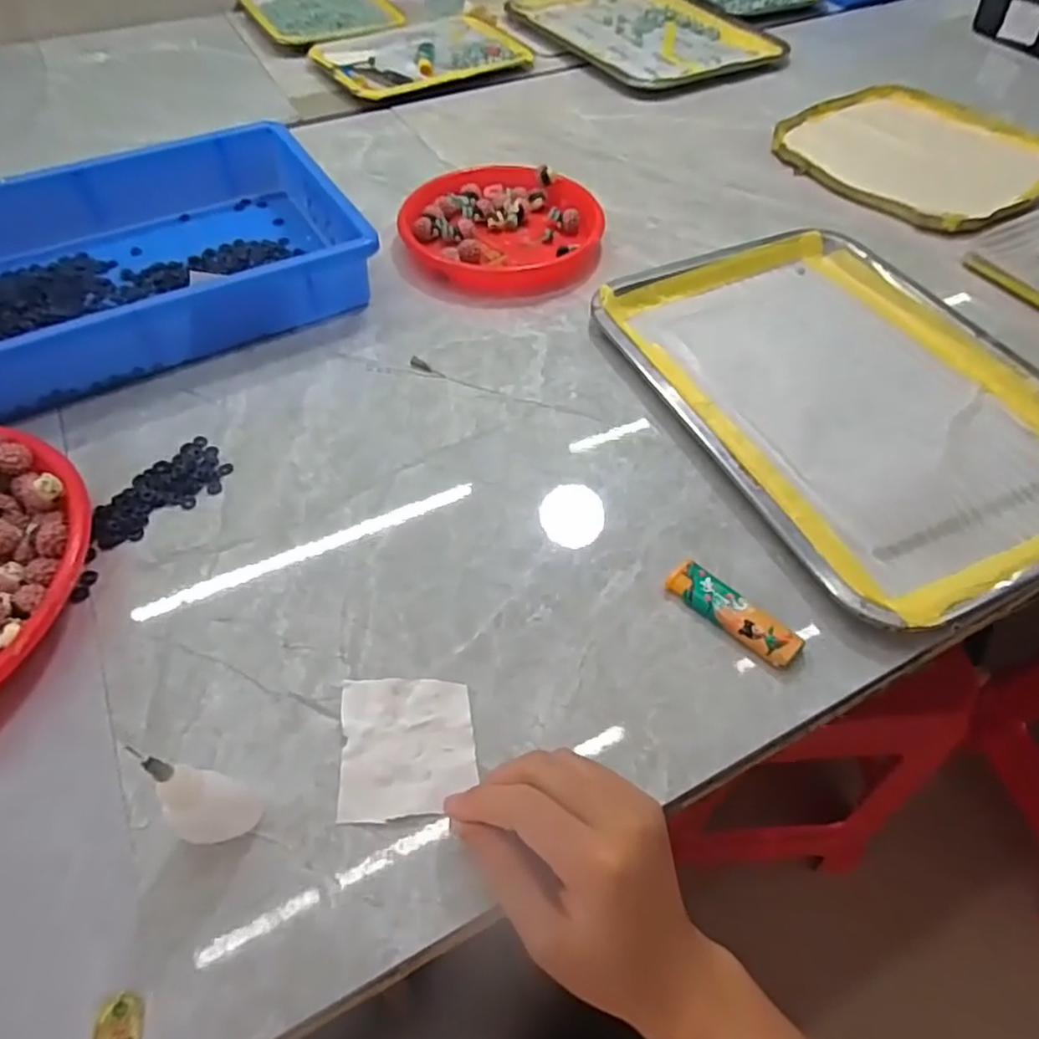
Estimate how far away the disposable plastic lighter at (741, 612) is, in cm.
37.5
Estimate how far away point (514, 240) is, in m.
0.60
